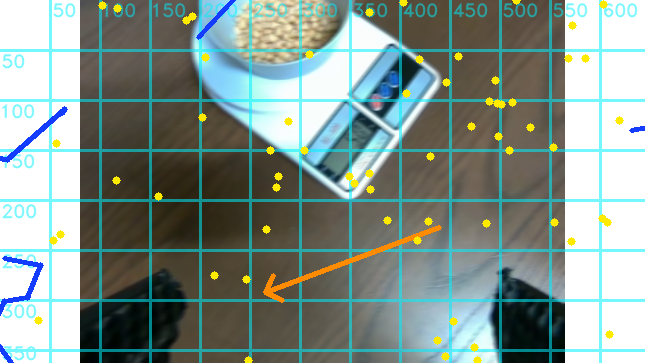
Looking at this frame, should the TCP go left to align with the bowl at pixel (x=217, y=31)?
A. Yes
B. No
A. Yes
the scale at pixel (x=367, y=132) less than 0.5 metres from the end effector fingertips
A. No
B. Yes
B. Yes
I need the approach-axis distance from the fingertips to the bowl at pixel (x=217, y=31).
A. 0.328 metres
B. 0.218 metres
B. 0.218 metres
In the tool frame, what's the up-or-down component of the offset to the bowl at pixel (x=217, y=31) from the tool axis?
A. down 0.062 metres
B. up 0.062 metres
B. up 0.062 metres
